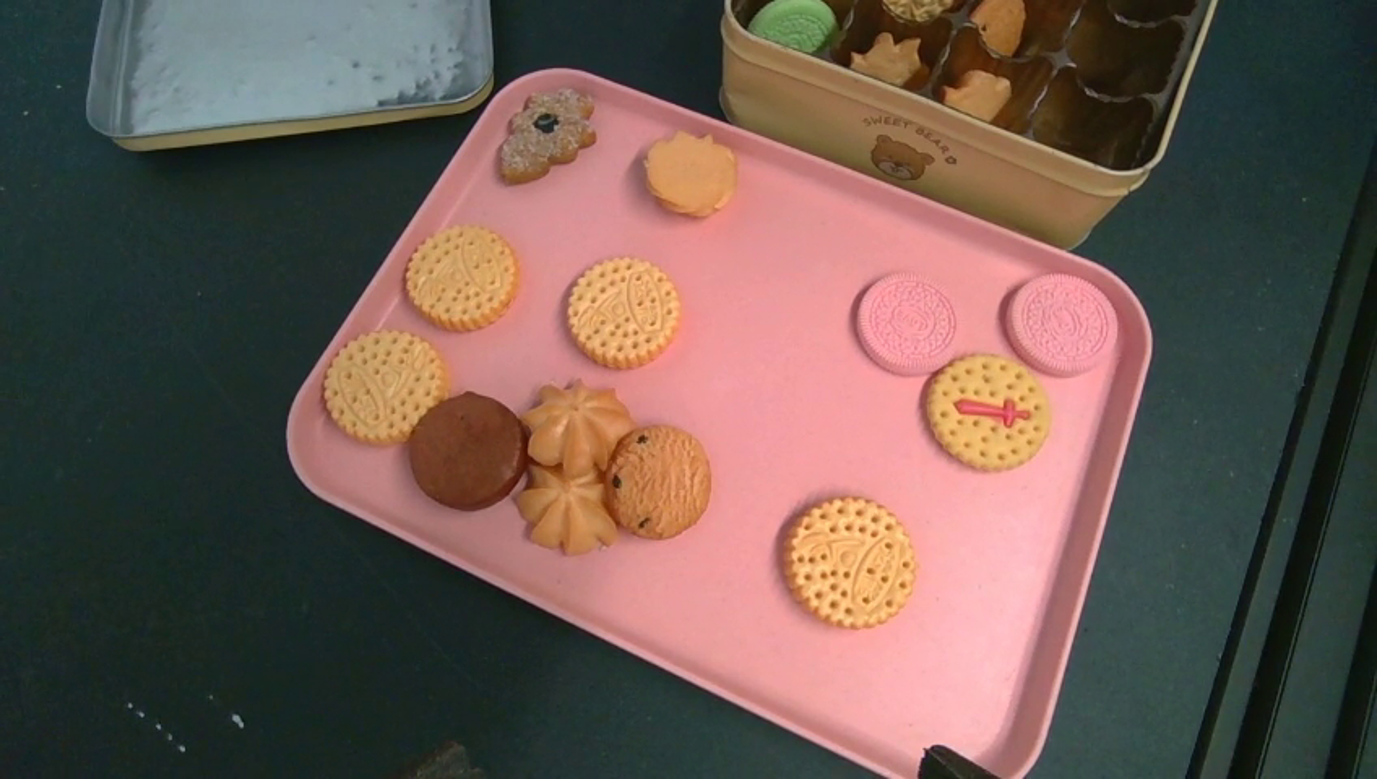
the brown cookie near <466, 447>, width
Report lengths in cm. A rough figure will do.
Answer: 4 cm.
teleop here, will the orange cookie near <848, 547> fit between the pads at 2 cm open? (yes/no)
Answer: No.
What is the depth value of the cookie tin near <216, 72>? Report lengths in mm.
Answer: 339 mm.
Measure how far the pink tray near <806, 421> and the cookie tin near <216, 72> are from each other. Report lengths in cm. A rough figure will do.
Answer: 33 cm.
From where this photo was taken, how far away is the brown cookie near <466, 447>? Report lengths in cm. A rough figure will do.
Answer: 27 cm.
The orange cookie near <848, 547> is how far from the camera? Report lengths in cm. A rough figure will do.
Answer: 26 cm.
